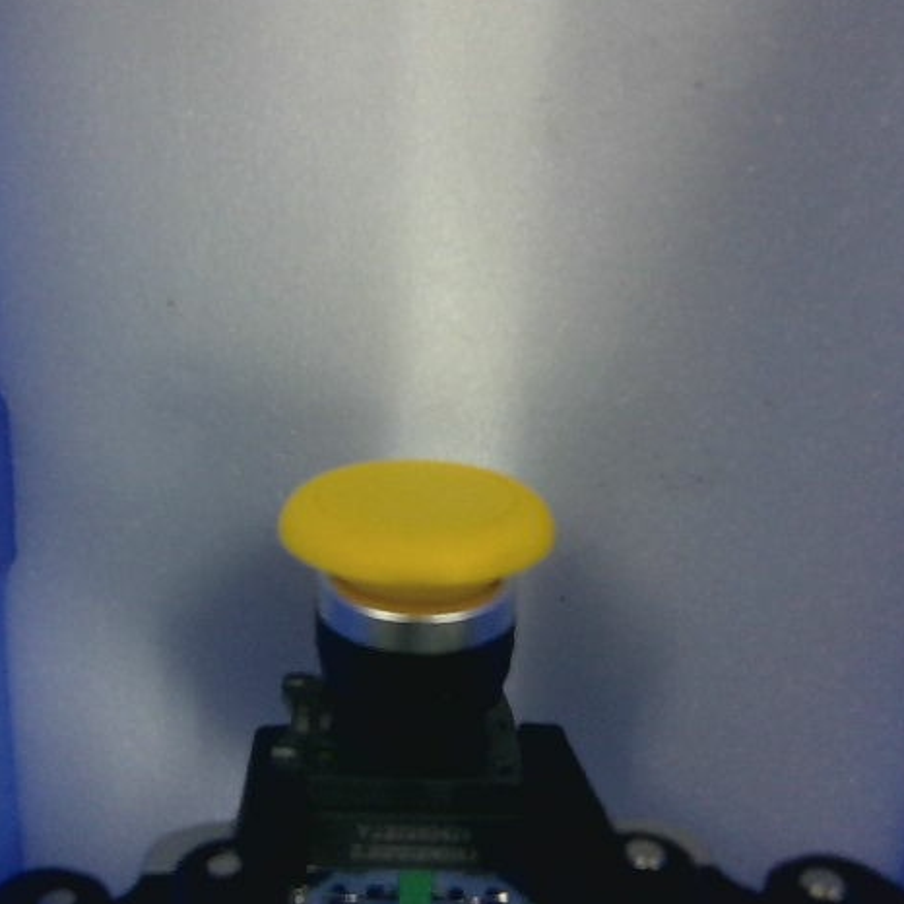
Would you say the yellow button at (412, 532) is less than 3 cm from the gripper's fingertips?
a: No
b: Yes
a
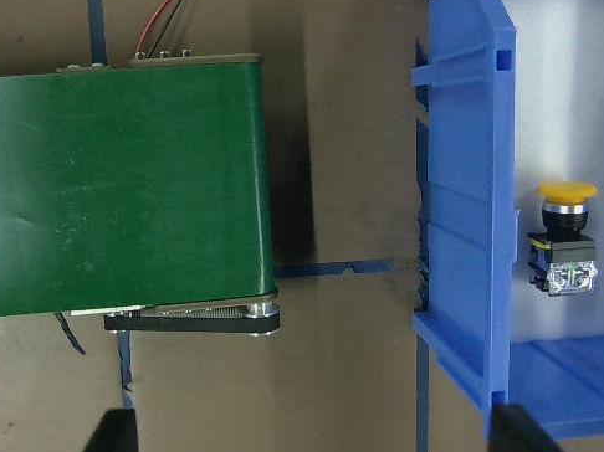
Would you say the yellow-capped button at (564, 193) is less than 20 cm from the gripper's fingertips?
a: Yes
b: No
b
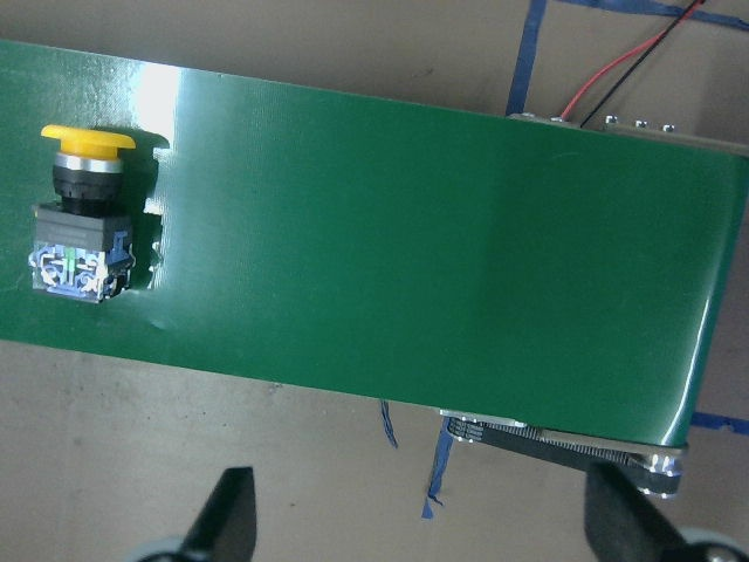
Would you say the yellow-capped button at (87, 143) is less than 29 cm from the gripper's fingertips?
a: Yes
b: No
a
